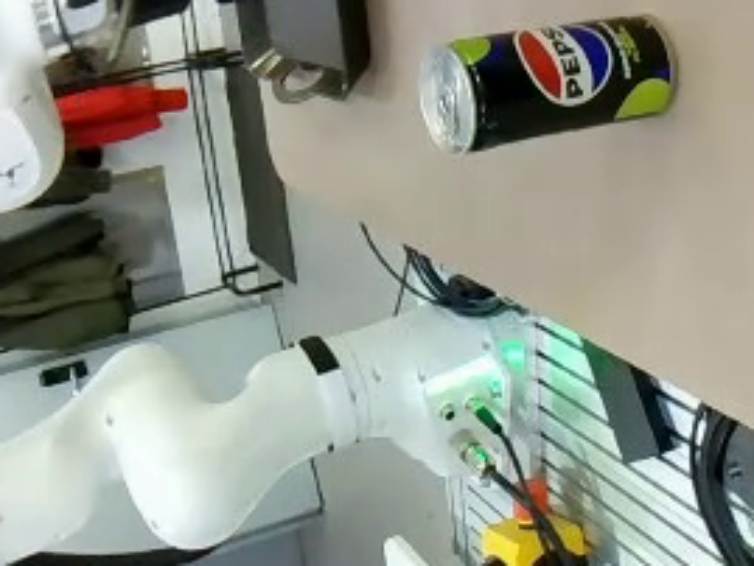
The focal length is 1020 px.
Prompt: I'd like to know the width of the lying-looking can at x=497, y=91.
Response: 4.9 cm

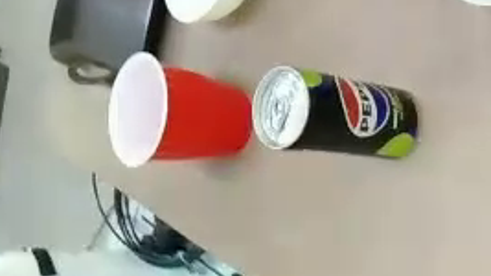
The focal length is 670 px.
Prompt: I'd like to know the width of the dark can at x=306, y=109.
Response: 4.5 cm

